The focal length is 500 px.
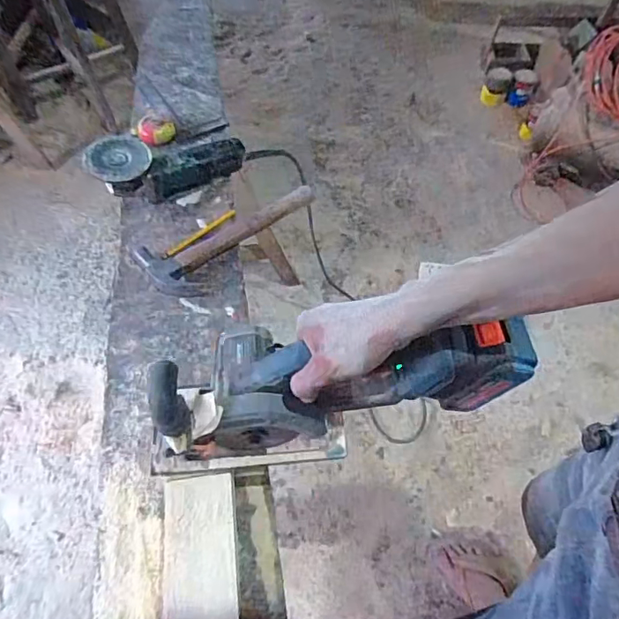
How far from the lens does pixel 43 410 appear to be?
4.526ft

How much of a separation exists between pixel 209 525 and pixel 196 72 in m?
0.959

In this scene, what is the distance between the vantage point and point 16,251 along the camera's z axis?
1612 mm

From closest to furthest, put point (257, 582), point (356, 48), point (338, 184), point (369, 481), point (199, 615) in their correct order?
point (199, 615), point (257, 582), point (369, 481), point (338, 184), point (356, 48)

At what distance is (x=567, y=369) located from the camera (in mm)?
1467

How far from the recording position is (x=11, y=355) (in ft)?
4.736

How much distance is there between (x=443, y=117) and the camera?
6.851ft

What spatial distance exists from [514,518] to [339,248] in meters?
0.952

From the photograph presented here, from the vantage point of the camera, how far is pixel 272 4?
249.0 cm

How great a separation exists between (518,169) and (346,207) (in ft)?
2.273

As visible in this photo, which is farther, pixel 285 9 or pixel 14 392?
pixel 285 9

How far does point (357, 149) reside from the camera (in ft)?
6.463

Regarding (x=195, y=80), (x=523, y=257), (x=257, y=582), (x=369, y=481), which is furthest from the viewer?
(x=369, y=481)

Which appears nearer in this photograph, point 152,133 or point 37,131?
point 152,133

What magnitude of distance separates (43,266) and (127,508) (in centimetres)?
120.8

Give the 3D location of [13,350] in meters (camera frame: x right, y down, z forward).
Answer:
(-0.856, 0.119, 1.451)

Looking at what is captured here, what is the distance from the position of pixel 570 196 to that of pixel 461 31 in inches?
39.53

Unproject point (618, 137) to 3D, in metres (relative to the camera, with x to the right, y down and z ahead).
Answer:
(1.027, -0.573, 1.666)

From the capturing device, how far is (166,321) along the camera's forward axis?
0.779 meters

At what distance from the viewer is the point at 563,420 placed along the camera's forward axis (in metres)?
1.425

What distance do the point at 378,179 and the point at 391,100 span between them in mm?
485

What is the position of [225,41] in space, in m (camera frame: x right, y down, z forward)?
(-0.386, -1.231, 2.300)

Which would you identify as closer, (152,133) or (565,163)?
(152,133)
